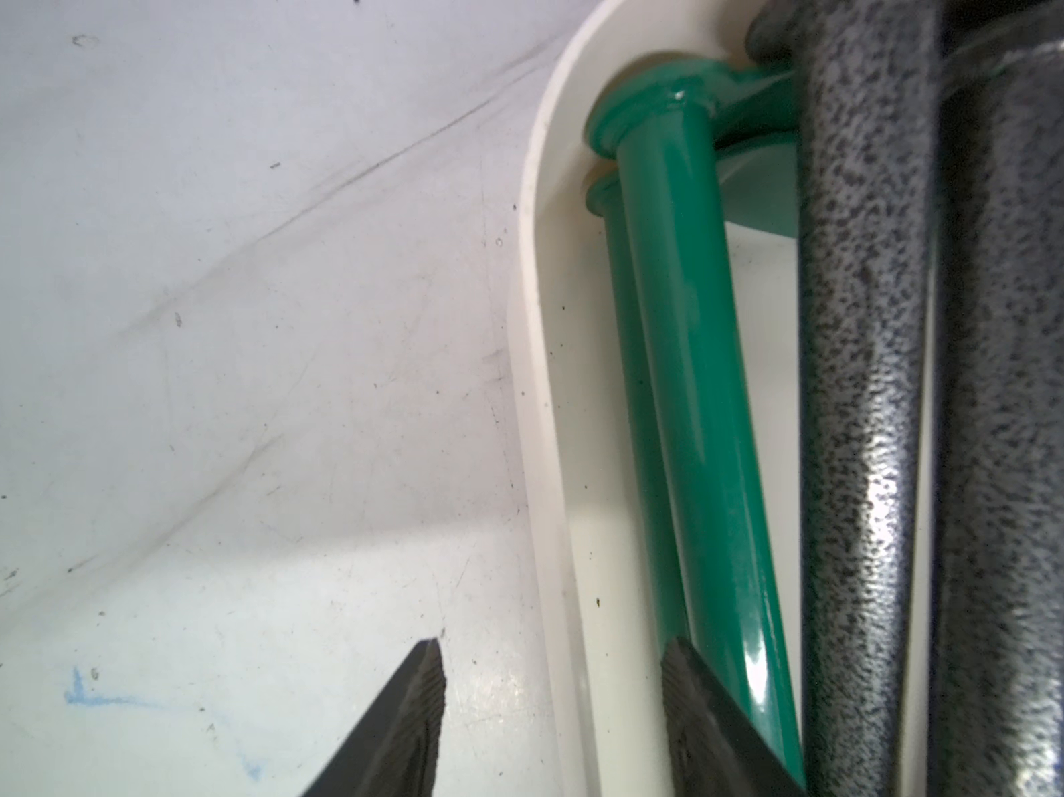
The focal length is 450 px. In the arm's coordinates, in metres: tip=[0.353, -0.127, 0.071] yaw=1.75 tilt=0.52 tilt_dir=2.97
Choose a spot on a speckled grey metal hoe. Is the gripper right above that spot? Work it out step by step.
Speckled grey metal hoe: at (868, 45)
Spot straight below the gripper: (500, 567)
Offset right in the image ≈ 0.047 m
Offset up in the image ≈ 0.103 m
Image right, in the arm's axes = (cos(yaw), sin(yaw)) = (cos(1.75), sin(1.75)) = (-0.178, 0.984)
Image up, in the arm's axes = (-sin(yaw), cos(yaw)) = (-0.984, -0.178)
Move = offset right · image right + offset up · image up = 0.047 · (-0.178, 0.984) + 0.103 · (-0.984, -0.178) = (-0.110, 0.028) m
Target = tip + move = (0.353, -0.127) + (-0.110, 0.028) = (0.243, -0.099) m
Length of the move = √((-0.110)² + 0.028²) = 0.114 m
Lined up (within 0.02 m)? 0.114 ≥ 0.02, so no
